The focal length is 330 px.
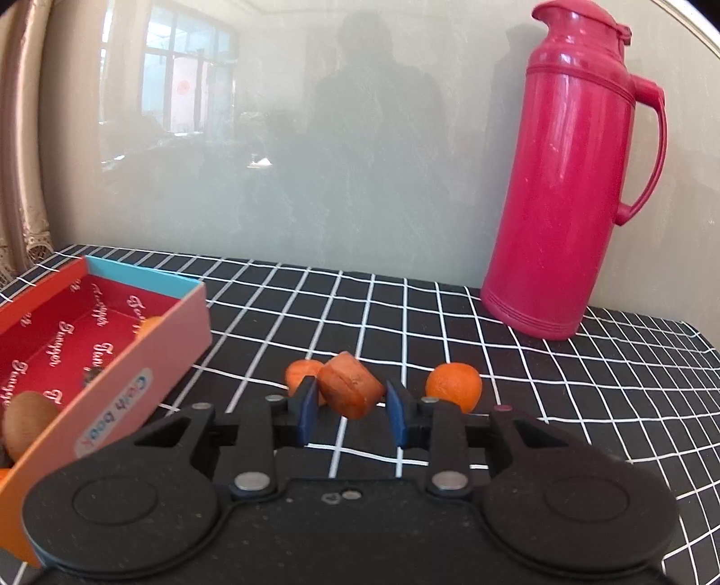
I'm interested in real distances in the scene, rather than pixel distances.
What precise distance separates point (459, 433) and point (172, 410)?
19.9 centimetres

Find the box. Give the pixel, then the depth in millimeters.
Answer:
[112,383], 149 millimeters

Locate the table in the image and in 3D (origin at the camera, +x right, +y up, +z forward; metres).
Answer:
(562,405), at (0.176, -0.083, 0.234)

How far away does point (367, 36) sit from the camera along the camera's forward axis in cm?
30.2

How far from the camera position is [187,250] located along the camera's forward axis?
18.39 inches

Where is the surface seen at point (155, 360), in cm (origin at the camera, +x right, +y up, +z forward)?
(-12.8, -3.5, 19.0)

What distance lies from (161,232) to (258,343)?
12.59 inches

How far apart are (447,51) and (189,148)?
360mm

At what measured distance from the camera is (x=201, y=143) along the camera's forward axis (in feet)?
1.271

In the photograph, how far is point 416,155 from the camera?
0.368 metres

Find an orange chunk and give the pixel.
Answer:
(351, 390)

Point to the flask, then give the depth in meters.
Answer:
(571, 180), 0.253 meters

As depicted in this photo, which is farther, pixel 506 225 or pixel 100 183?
pixel 100 183

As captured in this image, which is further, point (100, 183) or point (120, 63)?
point (100, 183)

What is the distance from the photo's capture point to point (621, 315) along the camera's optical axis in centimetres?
38.4

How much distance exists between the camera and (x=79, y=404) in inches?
4.85

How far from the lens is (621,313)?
1.280 feet

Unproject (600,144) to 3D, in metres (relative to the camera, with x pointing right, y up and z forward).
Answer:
(0.233, 0.152, 0.224)

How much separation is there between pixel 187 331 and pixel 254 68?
33.7 centimetres

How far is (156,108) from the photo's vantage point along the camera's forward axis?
0.362 metres

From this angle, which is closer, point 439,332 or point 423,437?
point 423,437
